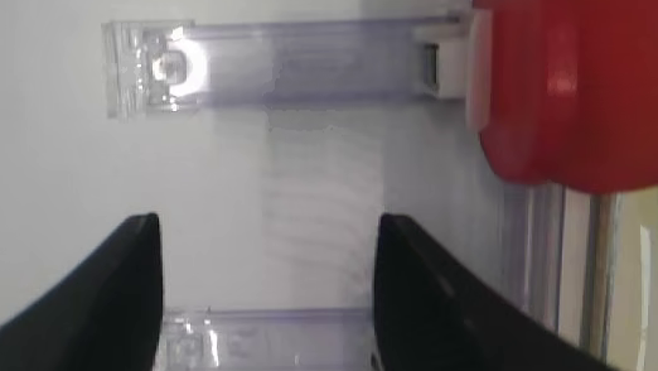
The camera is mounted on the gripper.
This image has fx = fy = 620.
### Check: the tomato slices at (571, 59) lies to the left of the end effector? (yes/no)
No

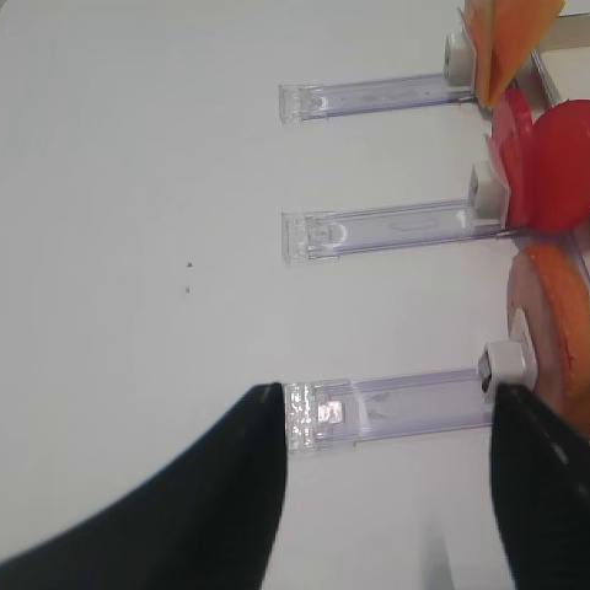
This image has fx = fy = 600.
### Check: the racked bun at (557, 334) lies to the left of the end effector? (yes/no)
No

